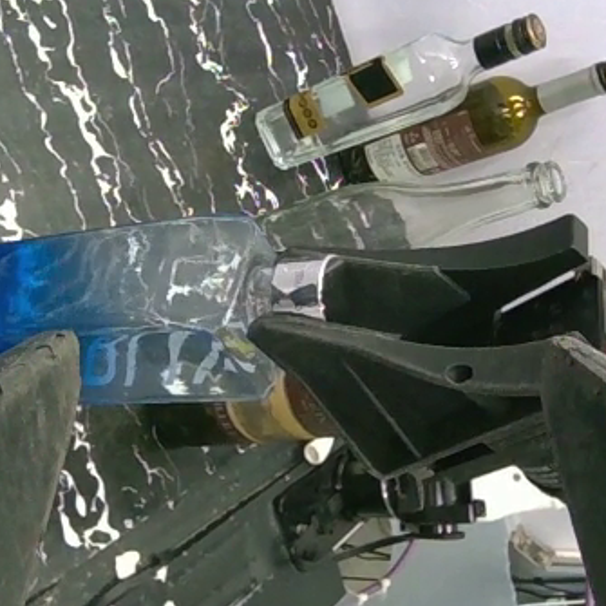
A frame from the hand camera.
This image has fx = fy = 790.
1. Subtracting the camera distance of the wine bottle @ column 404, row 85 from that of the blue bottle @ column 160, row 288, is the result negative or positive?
negative
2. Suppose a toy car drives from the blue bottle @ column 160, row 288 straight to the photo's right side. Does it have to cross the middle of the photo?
yes
